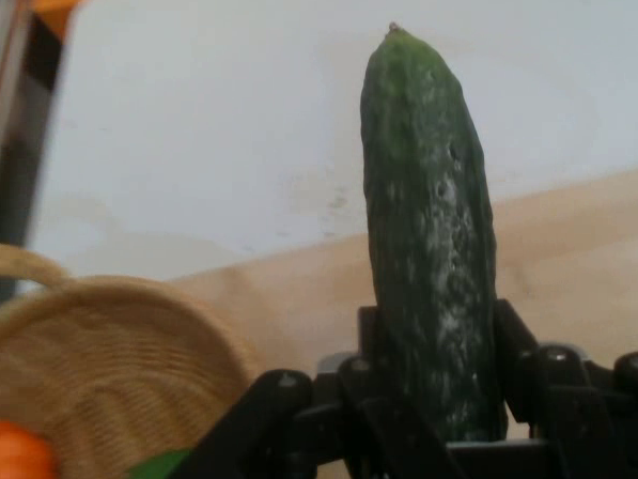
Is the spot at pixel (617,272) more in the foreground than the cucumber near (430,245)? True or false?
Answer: false
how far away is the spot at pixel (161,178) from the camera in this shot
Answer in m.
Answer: 0.534
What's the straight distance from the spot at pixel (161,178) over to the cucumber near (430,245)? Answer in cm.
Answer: 40.7
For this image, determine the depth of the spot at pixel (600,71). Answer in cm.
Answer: 48.0
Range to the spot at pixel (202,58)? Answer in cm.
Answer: 57.9
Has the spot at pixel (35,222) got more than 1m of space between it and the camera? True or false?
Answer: false
